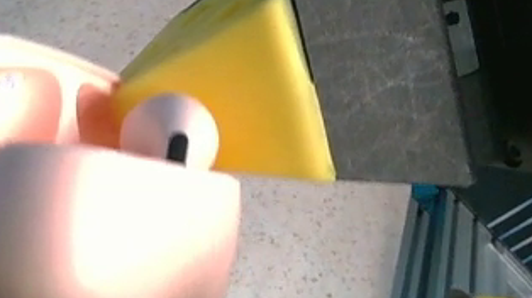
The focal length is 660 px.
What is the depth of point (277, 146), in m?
0.116
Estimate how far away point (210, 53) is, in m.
0.115
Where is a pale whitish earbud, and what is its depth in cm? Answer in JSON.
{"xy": [171, 127], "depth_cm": 11.0}
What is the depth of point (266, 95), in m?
0.114
